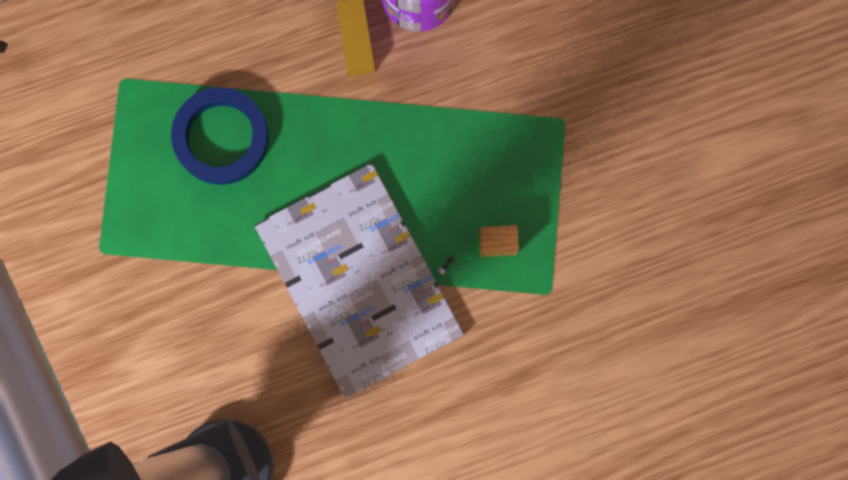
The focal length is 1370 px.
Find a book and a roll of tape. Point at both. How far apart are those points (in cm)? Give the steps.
Book: at (358, 280), depth ≈ 153.7 cm
Roll of tape: at (199, 107), depth ≈ 155.3 cm
Gap in the image plane ≈ 26.7 cm
Depth gap = 155.3 - 153.7 = 1.6 cm
Distance = √(gap in the image plane² + depth gap²) = √(26.7² + 1.6²) = 26.7 cm
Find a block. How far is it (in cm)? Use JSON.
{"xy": [355, 37], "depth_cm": 156.0}
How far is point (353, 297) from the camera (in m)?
1.53
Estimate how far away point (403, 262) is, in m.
1.54
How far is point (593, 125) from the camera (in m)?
1.58
